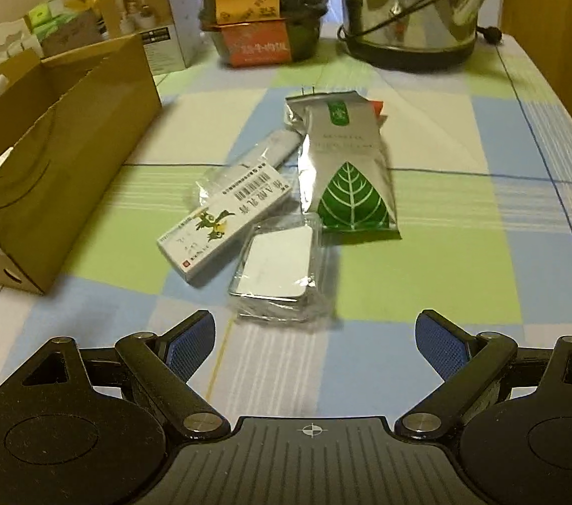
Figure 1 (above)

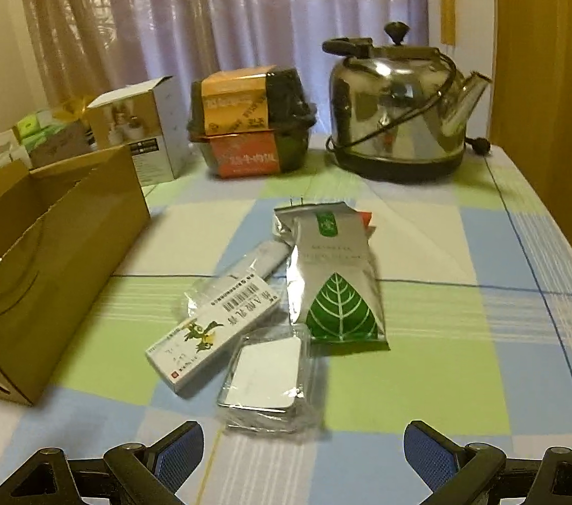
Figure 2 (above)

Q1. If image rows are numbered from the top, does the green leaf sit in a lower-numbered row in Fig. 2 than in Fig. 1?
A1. no

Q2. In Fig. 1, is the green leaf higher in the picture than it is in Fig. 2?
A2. yes

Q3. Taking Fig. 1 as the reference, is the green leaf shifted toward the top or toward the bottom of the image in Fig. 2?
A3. toward the bottom

